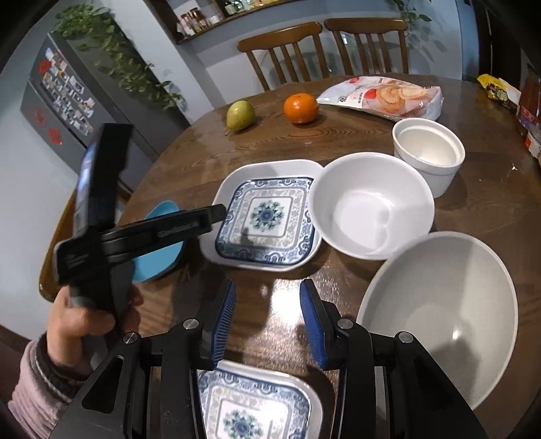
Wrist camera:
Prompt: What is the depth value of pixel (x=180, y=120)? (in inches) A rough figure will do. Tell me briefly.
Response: It's roughly 48 inches from the lens.

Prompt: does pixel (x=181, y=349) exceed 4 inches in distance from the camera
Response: Nope.

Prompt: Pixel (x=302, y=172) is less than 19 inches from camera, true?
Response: Yep.

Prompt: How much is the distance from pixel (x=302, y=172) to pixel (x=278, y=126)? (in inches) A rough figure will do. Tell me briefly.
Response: Approximately 6 inches.

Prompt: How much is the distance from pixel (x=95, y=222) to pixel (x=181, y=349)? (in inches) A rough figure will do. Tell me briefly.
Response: I'd say 4 inches.

